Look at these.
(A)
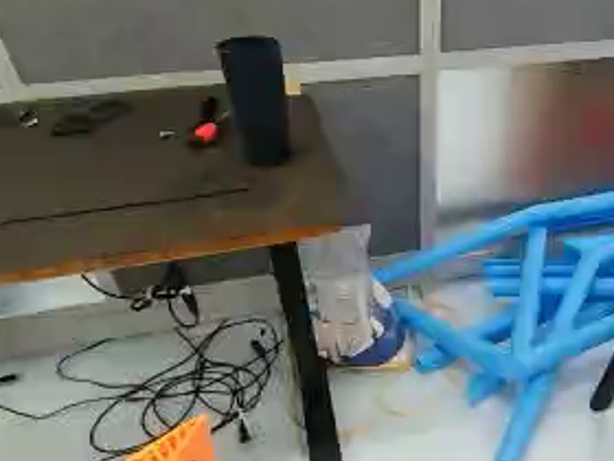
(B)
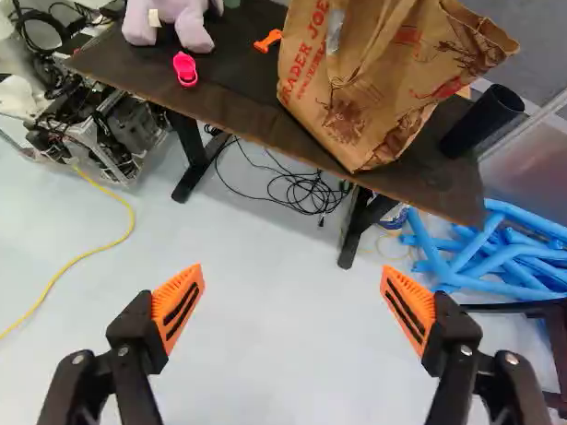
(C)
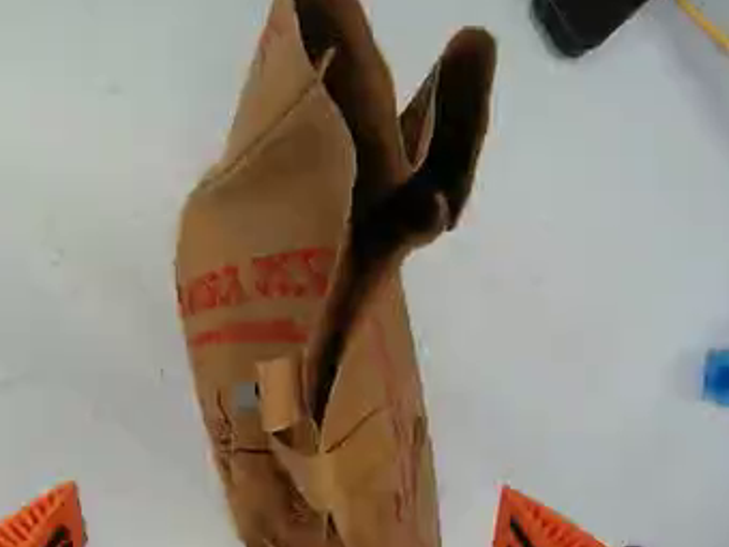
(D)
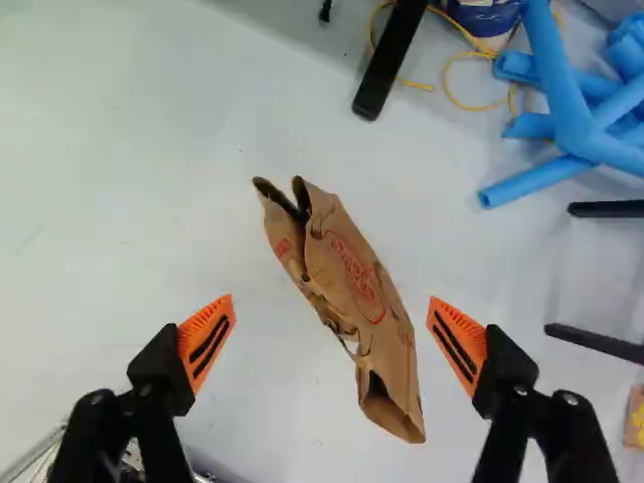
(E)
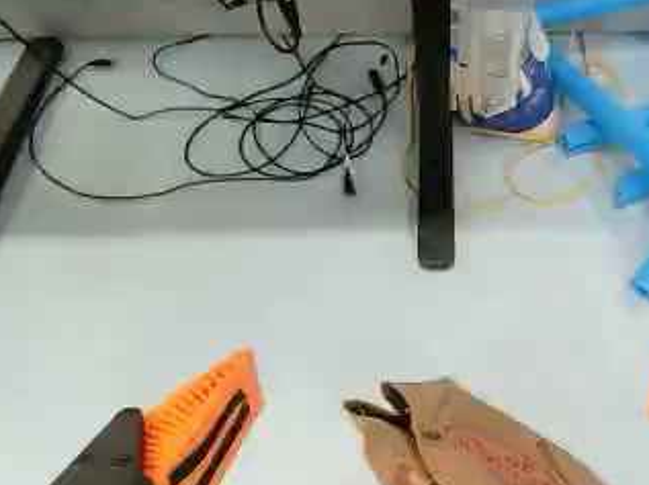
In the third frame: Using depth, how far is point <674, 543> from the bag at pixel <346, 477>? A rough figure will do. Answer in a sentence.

In the real scene, point <674, 543> and the bag at pixel <346, 477> are separated by 0.6m, point to point.

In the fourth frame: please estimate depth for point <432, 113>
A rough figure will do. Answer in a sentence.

Point <432, 113> has a depth from the camera of 0.6m.

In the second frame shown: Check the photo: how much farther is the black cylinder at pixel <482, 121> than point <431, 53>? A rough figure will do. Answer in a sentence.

The black cylinder at pixel <482, 121> is more remote from the camera than point <431, 53> by 0.2m.

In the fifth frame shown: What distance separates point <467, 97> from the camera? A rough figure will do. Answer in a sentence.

The range from the camera to point <467, 97> is 0.9m.

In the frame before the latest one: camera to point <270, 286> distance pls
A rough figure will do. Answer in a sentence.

As far as I can tell, point <270, 286> is 0.6m from the camera.

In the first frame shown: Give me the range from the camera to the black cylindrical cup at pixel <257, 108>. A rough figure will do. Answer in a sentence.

The image puts the black cylindrical cup at pixel <257, 108> at a depth of 0.8m.

